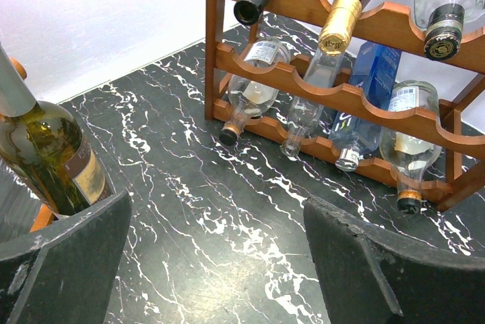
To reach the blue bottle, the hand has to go right.
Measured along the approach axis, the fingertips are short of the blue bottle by 24.6 centimeters.
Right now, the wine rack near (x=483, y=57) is 33.1 centimeters from the gripper tips.
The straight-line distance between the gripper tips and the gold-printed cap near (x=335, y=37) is 20.9 centimeters.
